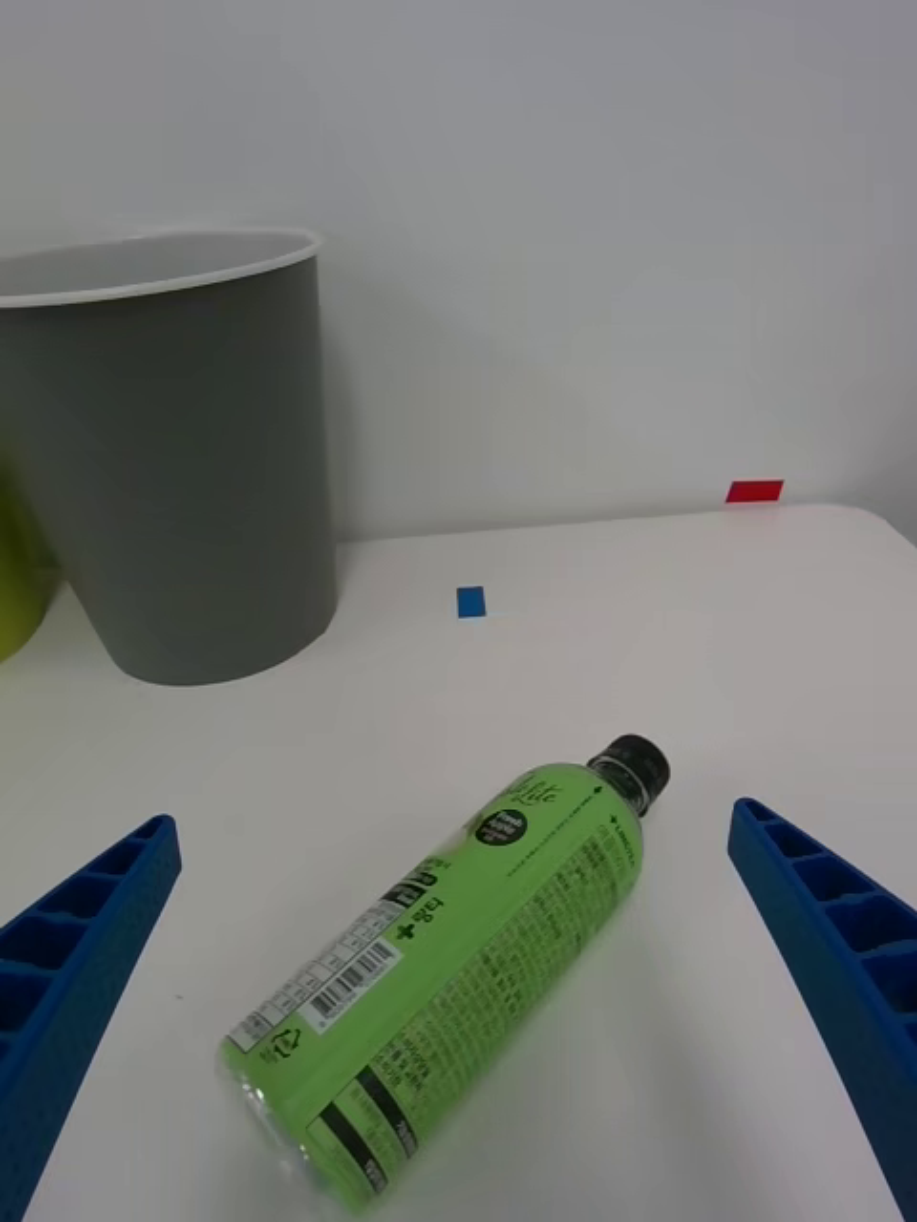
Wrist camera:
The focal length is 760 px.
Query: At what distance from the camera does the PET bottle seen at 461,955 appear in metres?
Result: 0.239
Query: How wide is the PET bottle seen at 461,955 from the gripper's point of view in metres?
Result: 0.061
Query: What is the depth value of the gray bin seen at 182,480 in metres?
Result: 0.378
